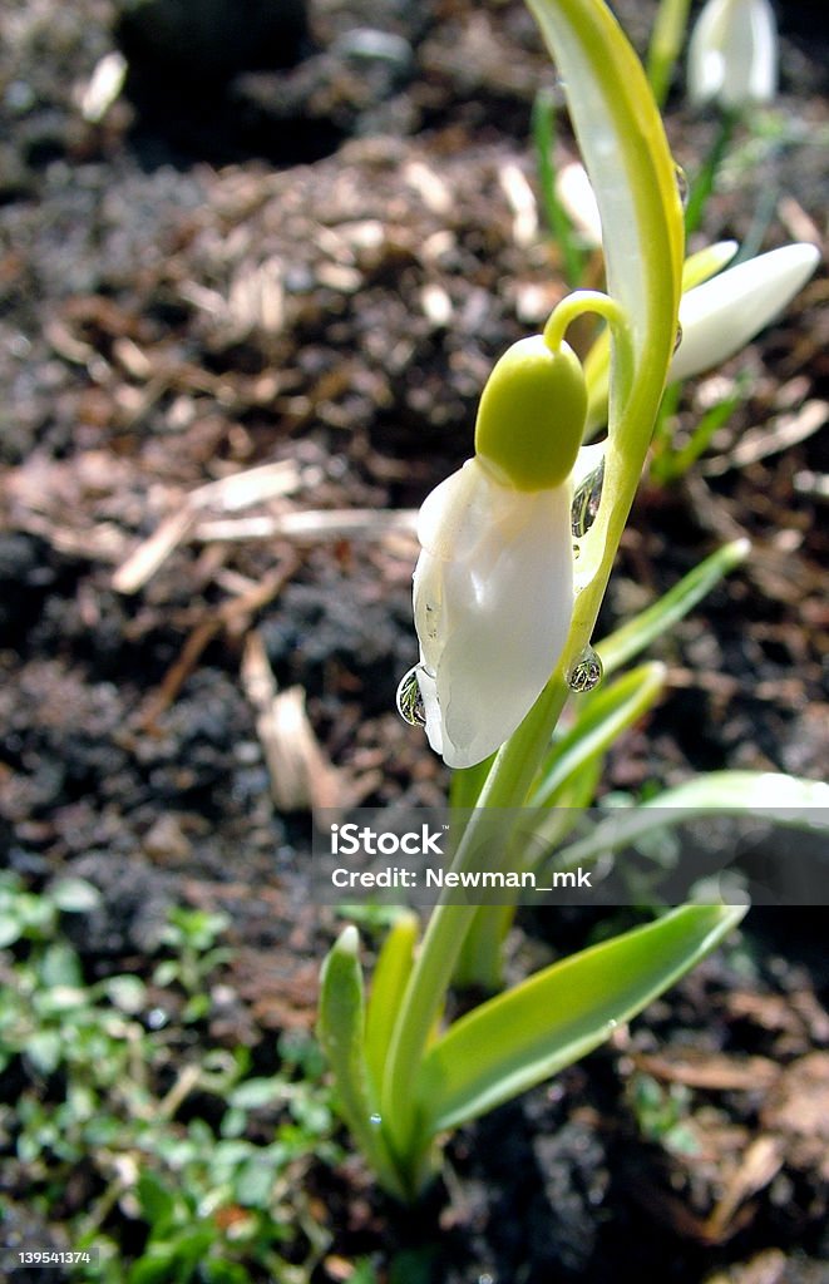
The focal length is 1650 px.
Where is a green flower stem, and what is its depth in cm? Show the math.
Position in the image: (455, 920)
Opposite edges: (390, 1140), (559, 671)
Size in pixels = sqrt((559 - 390)^2 + (1140 - 671)^2) = 499 px
Actual size: about 3.6 cm
Depth = focal length * actual size / size in pixels = 1650 * 3.6 / 499 = 11.9 cm
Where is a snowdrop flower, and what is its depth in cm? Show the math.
Position in the image: (498, 558)
Opposite edges: (455, 763), (541, 335)
Size in pixels = sqrt((541 - 455)^2 + (763 - 335)^2) = 437 px
Actual size: about 2.5 cm
Depth = focal length * actual size / size in pixels = 1650 * 2.5 / 437 = 9.4 cm
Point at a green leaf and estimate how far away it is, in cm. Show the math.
Position in the image: (561, 1013)
Opposite edges: (420, 1101), (743, 908)
Size in pixels = sqrt((743 - 420)^2 + (1101 - 908)^2) = 376 px
Actual size: about 2.9 cm
Depth = focal length * actual size / size in pixels = 1650 * 2.9 / 376 = 12.7 cm
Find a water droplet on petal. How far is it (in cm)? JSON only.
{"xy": [587, 500], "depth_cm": 10.5}
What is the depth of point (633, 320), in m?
0.10
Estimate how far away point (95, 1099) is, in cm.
14.9
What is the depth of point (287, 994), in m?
0.16
